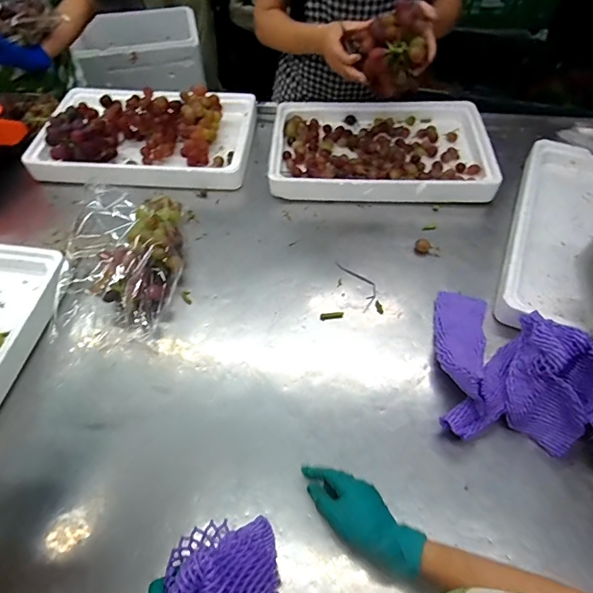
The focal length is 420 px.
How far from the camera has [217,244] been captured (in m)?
0.846

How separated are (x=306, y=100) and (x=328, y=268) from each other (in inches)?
22.58

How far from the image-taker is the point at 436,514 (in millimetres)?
539

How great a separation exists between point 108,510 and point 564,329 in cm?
68.2

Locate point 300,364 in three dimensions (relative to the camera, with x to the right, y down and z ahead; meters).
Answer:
(0.007, 0.111, 0.679)

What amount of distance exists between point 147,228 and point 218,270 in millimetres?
147

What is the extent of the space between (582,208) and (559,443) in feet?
1.730

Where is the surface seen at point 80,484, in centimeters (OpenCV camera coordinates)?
(-29.9, 26.1, 57.9)

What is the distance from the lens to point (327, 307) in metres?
0.741

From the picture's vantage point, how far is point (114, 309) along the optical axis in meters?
0.718

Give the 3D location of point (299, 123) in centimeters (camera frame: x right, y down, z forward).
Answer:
(0.8, -44.2, 107.8)

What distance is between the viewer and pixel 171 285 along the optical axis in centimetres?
75.1

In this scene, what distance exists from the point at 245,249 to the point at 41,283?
372mm

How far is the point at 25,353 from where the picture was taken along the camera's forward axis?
66.1 cm

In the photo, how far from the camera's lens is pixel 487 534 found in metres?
0.526

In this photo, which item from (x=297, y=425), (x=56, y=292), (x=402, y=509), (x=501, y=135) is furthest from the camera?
(x=501, y=135)

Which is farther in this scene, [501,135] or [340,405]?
[501,135]

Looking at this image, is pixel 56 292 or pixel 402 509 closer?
pixel 402 509

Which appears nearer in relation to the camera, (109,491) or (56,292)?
(109,491)

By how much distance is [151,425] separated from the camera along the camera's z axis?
627 mm

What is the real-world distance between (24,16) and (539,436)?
1450mm

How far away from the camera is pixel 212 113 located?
3.302 feet

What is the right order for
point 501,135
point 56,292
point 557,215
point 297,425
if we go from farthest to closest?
point 501,135, point 557,215, point 56,292, point 297,425
